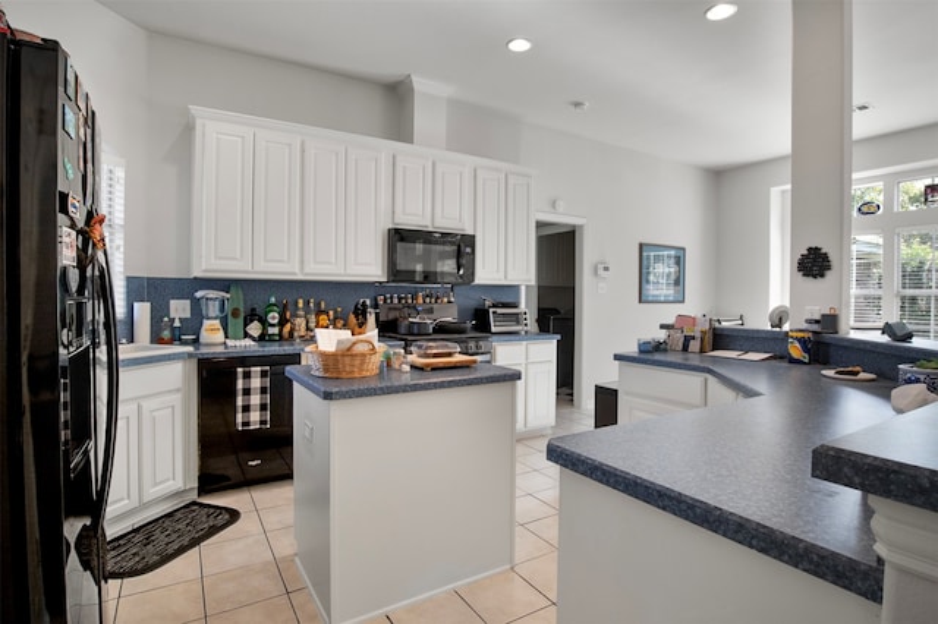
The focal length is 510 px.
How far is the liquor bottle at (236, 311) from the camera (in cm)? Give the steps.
Endpoints: (236, 284), (235, 339)
Actual size ≈ 39.4 cm
Apparent size = √((236 − 235)² + (339 − 284)²) = 55 px
Distance from the camera = focal length × actual size ÷ apparent size = 510 × 39.4 ÷ 55 = 365.3 cm
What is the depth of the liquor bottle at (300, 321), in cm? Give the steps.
Endpoints: (299, 297), (299, 339)
Actual size ≈ 32.0 cm
Apparent size = 339 − 297 = 42 px
Distance from the camera = focal length × actual size ÷ apparent size = 510 × 32.0 ÷ 42 = 388.6 cm
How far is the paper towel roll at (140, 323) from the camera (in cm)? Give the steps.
Endpoints: (142, 301), (142, 344)
Actual size ≈ 28.2 cm
Apparent size = 344 − 301 = 43 px
Distance from the camera = focal length × actual size ÷ apparent size = 510 × 28.2 ÷ 43 = 334.5 cm
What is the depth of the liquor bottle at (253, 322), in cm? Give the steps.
Endpoints: (255, 307), (254, 341)
Actual size ≈ 25.2 cm
Apparent size = √((255 − 254)² + (341 − 307)²) = 34 px
Distance from the camera = focal length × actual size ÷ apparent size = 510 × 25.2 ÷ 34 = 378.0 cm
